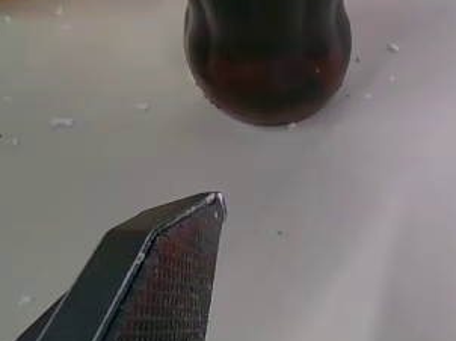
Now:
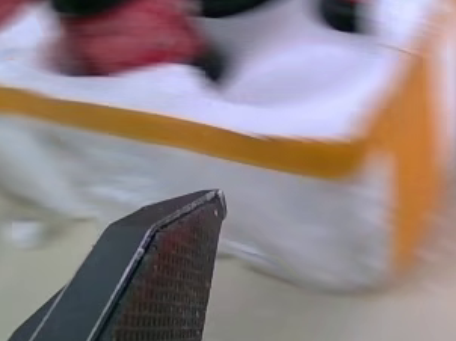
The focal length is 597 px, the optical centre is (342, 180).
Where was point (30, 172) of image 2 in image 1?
out of view
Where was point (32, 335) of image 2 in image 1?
on the gripper
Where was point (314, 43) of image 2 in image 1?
out of view
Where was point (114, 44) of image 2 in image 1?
out of view
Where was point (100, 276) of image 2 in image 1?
on the gripper
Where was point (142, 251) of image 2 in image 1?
on the gripper
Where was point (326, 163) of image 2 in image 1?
out of view
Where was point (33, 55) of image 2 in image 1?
out of view
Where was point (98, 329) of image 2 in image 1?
on the gripper
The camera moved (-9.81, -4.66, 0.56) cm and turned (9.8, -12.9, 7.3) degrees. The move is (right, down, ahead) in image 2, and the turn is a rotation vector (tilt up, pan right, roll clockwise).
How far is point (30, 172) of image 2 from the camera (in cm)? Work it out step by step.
In image 1: out of view, so can't triangulate
Estimated depth: about 25.3 cm
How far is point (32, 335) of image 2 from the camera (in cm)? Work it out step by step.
In image 1: it moves with the camera, so can't triangulate
Estimated depth: about 6.1 cm
